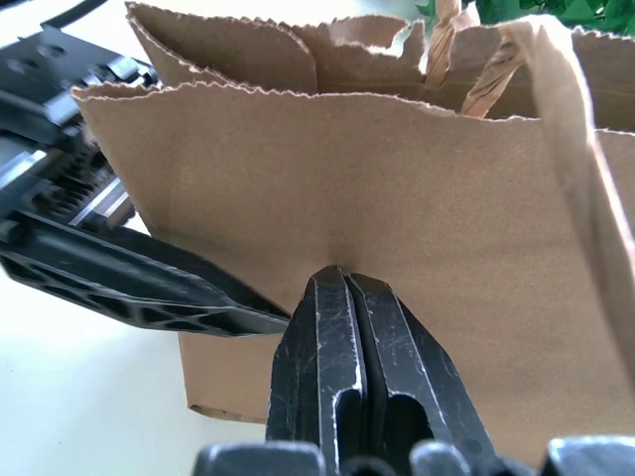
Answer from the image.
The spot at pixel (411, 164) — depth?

Roughly 7.8cm

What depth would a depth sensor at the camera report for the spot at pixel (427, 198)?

Roughly 8.3cm

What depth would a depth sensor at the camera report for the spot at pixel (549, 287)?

Roughly 9.4cm

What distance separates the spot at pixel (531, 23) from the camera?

Roughly 6.6cm

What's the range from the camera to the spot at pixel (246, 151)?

Roughly 8.1cm

